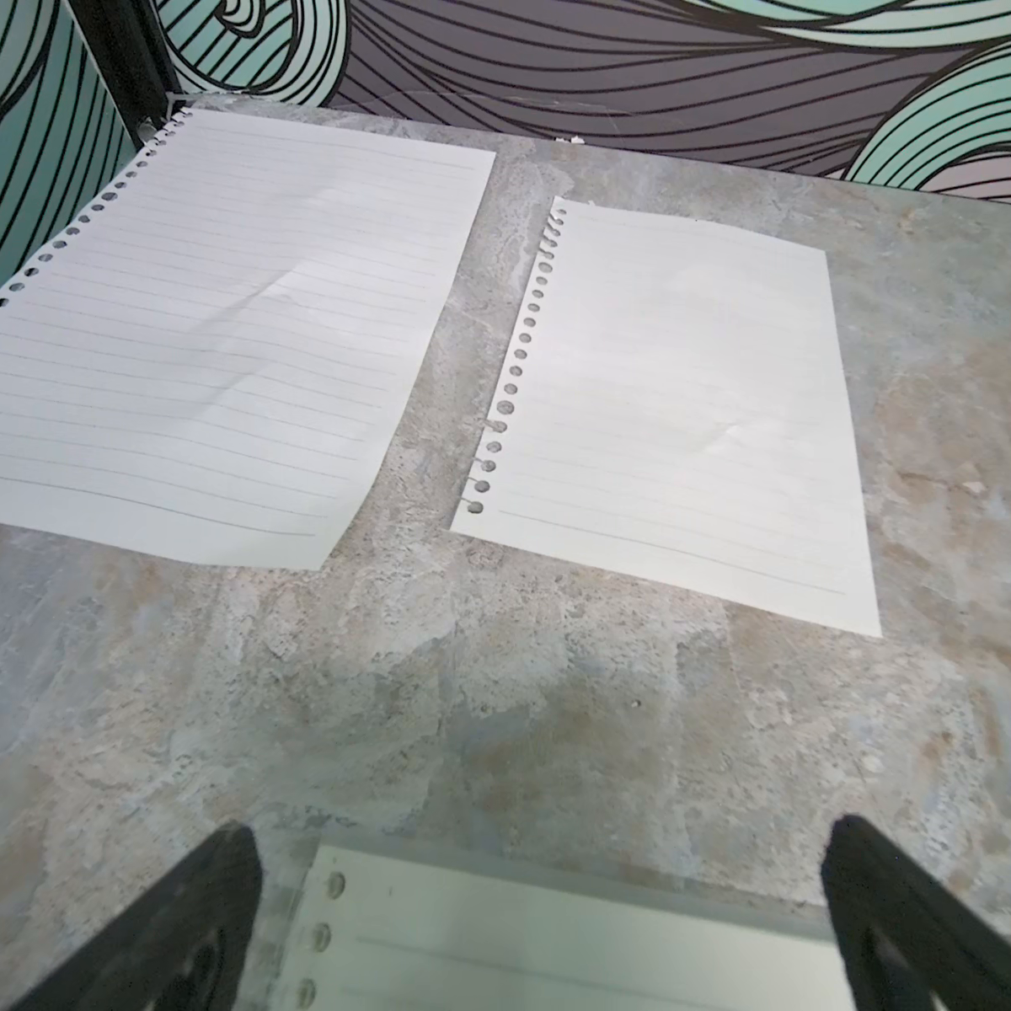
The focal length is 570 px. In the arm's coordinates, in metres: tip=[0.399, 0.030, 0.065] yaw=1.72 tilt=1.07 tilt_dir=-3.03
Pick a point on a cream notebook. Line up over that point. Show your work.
Cream notebook: pixel (531, 946)
Going straight down, the gripper lands at: (530, 866)
Offset right in the picture ≈ 0.001 m
Offset up in the picture ≈ -0.015 m
Picture right, in the arm's axes = (cos(yaw), sin(yaw)) = (cos(1.72), sin(1.72)) = (-0.149, 0.989)
Picture up, in the arm's axes = (-sin(yaw), cos(yaw)) = (-0.989, -0.149)
Move = offset right × picture right + offset up × picture up = 0.001 × (-0.149, 0.989) + (-0.015) × (-0.989, -0.149) = (0.015, 0.003) m
Goal = tip + move = (0.399, 0.030) + (0.015, 0.003) = (0.414, 0.033) m
Distance to move = √(0.015² + 0.003²) = 0.015 m
Lined up before the move (within 0.02 m)? 0.015 < 0.02, so yes
